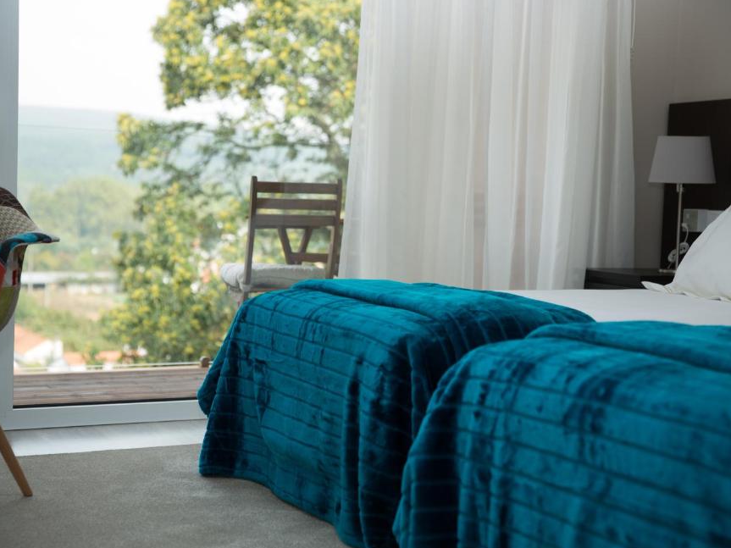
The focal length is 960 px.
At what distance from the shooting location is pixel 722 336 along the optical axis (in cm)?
191

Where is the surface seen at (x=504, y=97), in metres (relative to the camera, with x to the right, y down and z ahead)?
(0.62, -0.79, 4.31)

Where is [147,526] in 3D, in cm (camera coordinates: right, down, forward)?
(-56, 65, 248)

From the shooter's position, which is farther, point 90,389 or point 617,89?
point 617,89

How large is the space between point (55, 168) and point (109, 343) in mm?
722

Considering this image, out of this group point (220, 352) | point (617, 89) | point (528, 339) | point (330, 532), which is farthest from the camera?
point (617, 89)

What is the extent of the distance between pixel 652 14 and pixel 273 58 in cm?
200

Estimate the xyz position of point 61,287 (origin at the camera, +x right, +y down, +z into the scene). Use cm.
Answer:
(-119, 5, 375)

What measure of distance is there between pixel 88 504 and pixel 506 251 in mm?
2340

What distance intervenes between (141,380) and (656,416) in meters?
2.78

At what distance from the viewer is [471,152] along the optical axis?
4.26 metres

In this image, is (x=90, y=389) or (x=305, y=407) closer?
(x=305, y=407)

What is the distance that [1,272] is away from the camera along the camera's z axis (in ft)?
8.12

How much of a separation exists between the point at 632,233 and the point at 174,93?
228cm

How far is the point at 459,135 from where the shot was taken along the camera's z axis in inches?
167

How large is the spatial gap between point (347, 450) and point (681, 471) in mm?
993

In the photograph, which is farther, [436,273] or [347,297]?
[436,273]

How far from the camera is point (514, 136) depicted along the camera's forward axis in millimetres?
4355

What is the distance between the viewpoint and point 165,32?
3846 millimetres

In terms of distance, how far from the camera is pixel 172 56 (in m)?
3.87

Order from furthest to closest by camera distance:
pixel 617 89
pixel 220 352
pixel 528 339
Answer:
1. pixel 617 89
2. pixel 220 352
3. pixel 528 339

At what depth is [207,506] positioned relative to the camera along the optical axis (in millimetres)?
2654

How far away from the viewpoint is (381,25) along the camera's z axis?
160 inches
